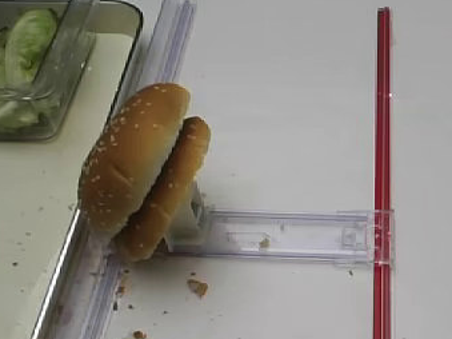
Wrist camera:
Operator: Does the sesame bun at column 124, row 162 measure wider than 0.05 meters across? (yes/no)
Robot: No.
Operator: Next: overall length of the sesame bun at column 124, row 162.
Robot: I'd say 0.085 meters.
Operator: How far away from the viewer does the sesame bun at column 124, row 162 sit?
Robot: It's 0.320 meters away.
